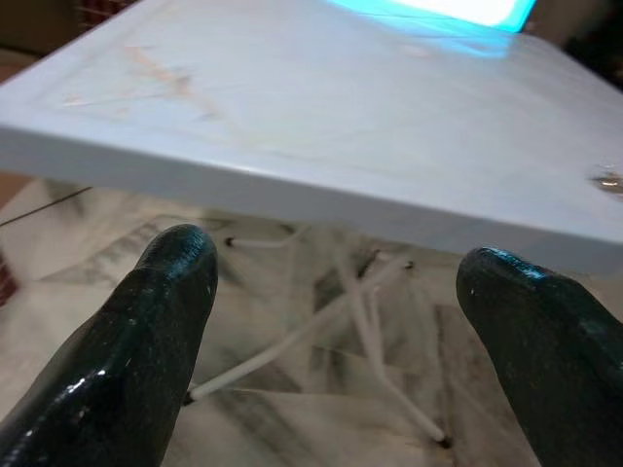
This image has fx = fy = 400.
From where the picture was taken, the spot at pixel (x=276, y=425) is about 85.3 centimetres away.
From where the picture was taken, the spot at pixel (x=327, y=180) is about 30.2 centimetres away.
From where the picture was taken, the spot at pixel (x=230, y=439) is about 82.6 centimetres away.
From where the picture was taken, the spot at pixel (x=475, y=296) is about 9.7 centimetres away.
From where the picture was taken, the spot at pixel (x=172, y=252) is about 8.5 centimetres away.
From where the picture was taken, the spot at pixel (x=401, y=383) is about 96.9 centimetres away.
